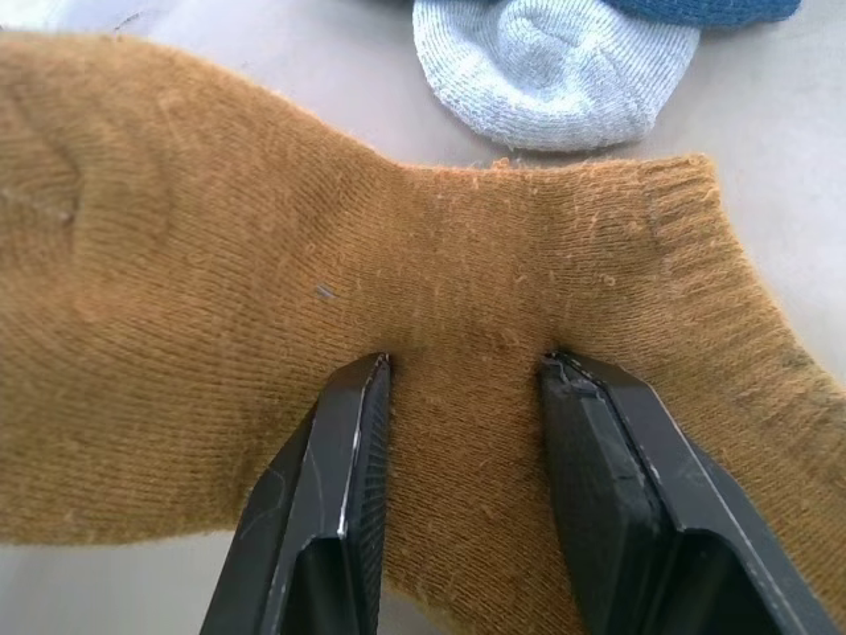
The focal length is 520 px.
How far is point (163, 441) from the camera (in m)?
0.08
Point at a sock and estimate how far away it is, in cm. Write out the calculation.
Pixel: (569, 76)
Edge pixels: (426, 75), (682, 75)
Size in pixels = 682 - 426 = 256 px
Real size ≈ 6.4 cm
Depth = focal length * real size / size in pixels = 520 * 6.4 / 256 = 13.0 cm
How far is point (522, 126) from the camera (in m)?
0.13
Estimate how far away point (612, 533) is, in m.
0.06
